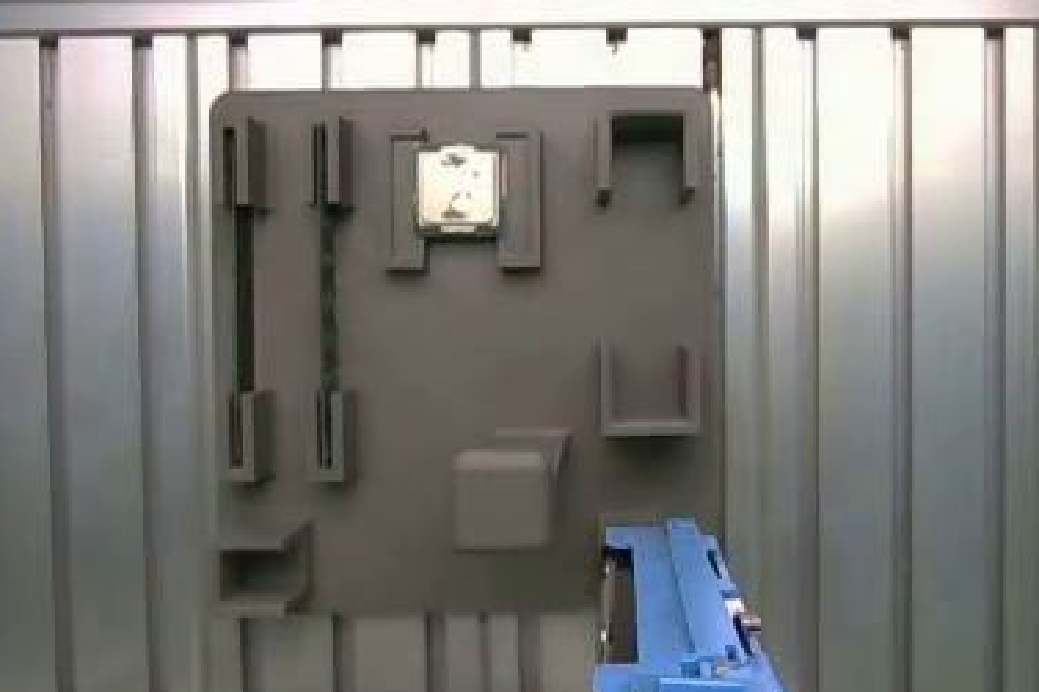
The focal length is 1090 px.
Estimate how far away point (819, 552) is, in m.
0.465
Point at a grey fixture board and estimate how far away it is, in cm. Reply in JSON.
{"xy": [472, 315], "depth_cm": 45.0}
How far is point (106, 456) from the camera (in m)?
0.463
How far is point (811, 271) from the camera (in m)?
0.463
